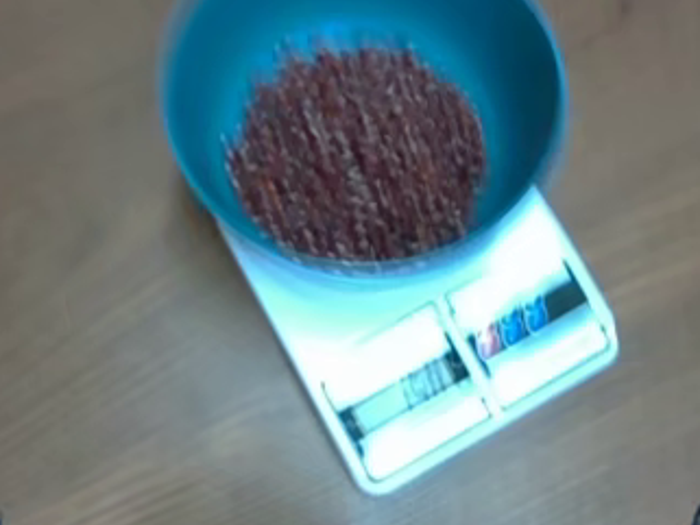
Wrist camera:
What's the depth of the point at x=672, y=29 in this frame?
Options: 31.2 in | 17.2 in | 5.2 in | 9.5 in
17.2 in
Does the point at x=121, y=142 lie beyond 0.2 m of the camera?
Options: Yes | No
Yes
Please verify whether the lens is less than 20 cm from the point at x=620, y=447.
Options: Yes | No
No
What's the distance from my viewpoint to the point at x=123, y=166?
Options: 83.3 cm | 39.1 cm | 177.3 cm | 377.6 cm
39.1 cm
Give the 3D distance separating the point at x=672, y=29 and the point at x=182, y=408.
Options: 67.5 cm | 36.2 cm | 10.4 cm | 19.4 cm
36.2 cm
